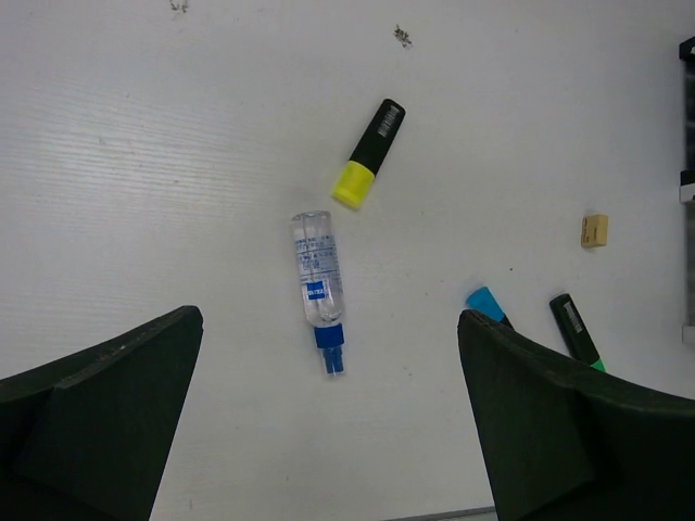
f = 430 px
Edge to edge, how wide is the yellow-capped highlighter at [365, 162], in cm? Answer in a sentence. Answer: Side to side, the width of the yellow-capped highlighter at [365, 162] is about 3 centimetres.
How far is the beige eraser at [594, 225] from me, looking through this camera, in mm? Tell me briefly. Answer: The depth of the beige eraser at [594, 225] is 438 millimetres.
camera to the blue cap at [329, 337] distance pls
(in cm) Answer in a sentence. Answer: The estimated depth of the blue cap at [329, 337] from the camera is 33 centimetres.
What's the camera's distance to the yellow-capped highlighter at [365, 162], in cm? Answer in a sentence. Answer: In this image, the depth of the yellow-capped highlighter at [365, 162] is roughly 36 centimetres.
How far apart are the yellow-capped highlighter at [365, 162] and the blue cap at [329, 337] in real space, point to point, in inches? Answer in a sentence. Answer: Measured point to point, the yellow-capped highlighter at [365, 162] and the blue cap at [329, 337] are 6 inches apart.
